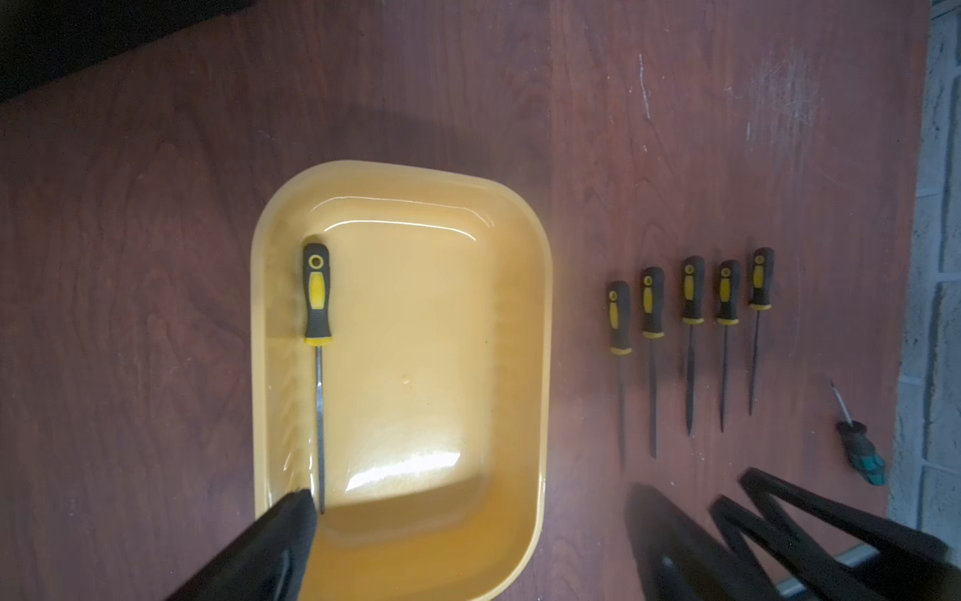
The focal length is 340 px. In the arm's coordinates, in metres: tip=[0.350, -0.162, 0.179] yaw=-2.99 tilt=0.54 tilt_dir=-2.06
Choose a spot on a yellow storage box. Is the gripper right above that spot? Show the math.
Yellow storage box: at (547, 311)
Where the gripper would land: (398, 370)
Error right in the image: about 0.085 m
Error up in the image: about 0.043 m
Image right, in the arm's axes = (cos(yaw), sin(yaw)) = (cos(-2.99), sin(-2.99)) = (-0.989, -0.151)
Image up, in the arm's axes = (-sin(yaw), cos(yaw)) = (0.151, -0.989)
Move = error right * image right + error up * image up = 0.085 * (-0.989, -0.151) + 0.043 * (0.151, -0.989) = (-0.078, -0.055) m
Goal = tip + move = (0.350, -0.162) + (-0.078, -0.055) = (0.272, -0.217) m
Length of the move = sqrt((-0.078)^2 + (-0.055)^2) = 0.095 m
Lined up (within 0.02 m)? 0.095 >= 0.02, so no
